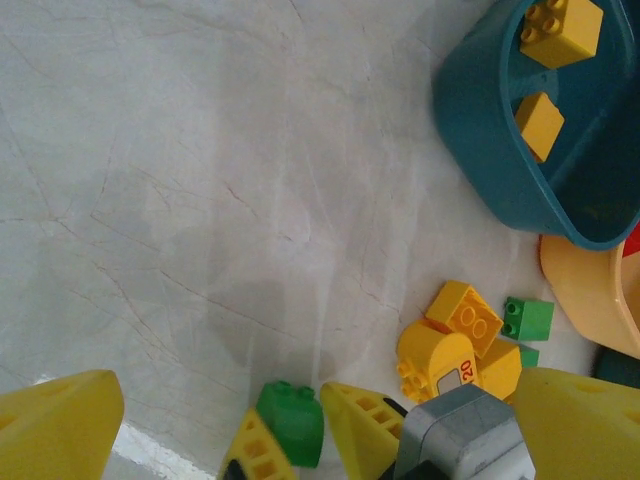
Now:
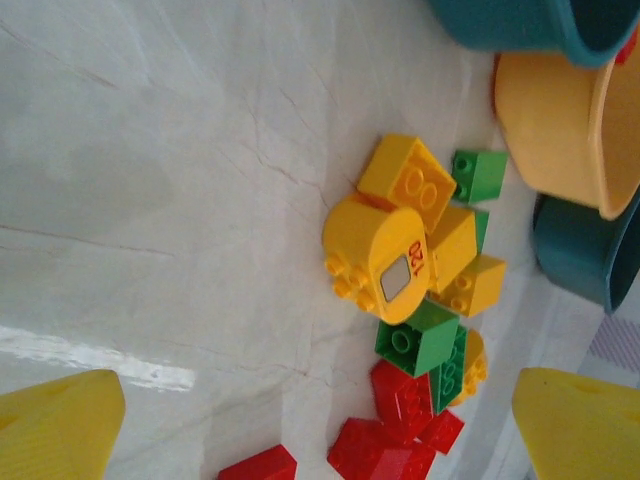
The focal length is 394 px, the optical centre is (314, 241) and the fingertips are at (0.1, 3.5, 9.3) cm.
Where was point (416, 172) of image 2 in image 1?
[469, 309]
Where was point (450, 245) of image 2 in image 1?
[496, 369]
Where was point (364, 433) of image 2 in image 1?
out of view
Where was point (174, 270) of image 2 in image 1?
[299, 350]
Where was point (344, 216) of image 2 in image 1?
[413, 333]
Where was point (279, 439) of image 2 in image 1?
out of view
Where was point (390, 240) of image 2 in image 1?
[446, 355]
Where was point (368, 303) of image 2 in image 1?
[426, 399]
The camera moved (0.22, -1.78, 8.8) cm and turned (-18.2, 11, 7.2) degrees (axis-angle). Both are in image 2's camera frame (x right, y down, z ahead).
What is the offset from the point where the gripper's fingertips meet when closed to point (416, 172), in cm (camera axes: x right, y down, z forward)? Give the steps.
Same point in image 1: (469, 309)
Lens distortion: small
Corrected for the turn = (469, 309) rotated by (18.2, -11, -7.2) degrees = (386, 168)
Parallax in x = 386 - 416 = -30 px
Pixels from centre = 386 - 314 = 72 px
Depth = (focal length · move right - pixels from centre · move ahead) / parallax = (394 · 0.22 - 72 · 8.8) / (-30) = (86.68 - 633.6) / (-30) = -546.92 / (-30) = 18.2 cm
Right of the camera = (x - centre x) · depth / focal length = (416 - 314) · 18.2 / 394 = 4.7 cm
Down from the camera = (y - centre y) · depth / focal length = (172 - 241) · 18.2 / 394 = -3.2 cm
From the fingertips = (right, down, depth) - fingertips = (4.7, -3.2, 18.2) - (0.1, 3.5, 9.3) = (4.6, -6.7, 8.9) cm
Would the fingertips close on that exact spot? no
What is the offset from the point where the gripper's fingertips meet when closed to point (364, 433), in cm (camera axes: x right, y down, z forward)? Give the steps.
Same point in image 1: out of view, so can't triangulate
Depth by eye ≈ 24.4 cm
Right of the camera ≈ 3.2 cm
Down from the camera ≈ 12.0 cm
From the fingertips = (right, down, depth) - fingertips = (3.2, 12.0, 24.4) - (0.1, 3.5, 9.3) = (3.1, 8.5, 15.1) cm
Would the fingertips close on that exact spot? no
